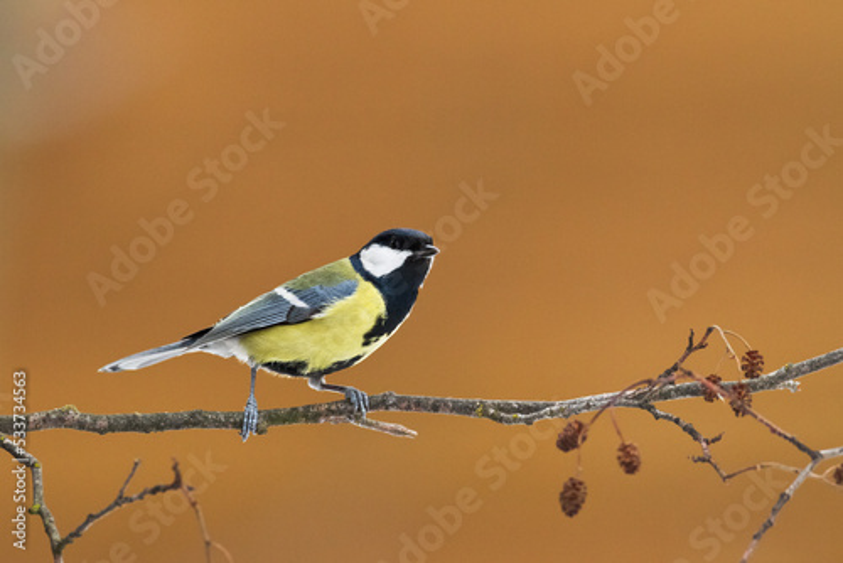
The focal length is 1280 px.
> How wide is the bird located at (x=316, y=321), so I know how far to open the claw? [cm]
5.6 centimetres.
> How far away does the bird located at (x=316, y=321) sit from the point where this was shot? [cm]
47.2 centimetres.
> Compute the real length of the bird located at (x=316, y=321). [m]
0.130 metres.
